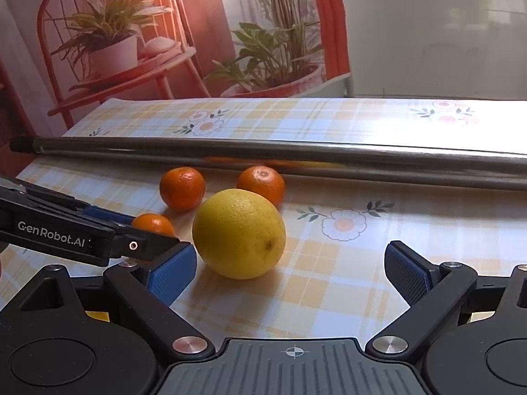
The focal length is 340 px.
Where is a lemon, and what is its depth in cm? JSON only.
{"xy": [238, 233], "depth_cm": 18.2}
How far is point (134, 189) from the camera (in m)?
0.32
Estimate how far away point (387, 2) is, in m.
1.11
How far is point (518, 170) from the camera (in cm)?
20.2
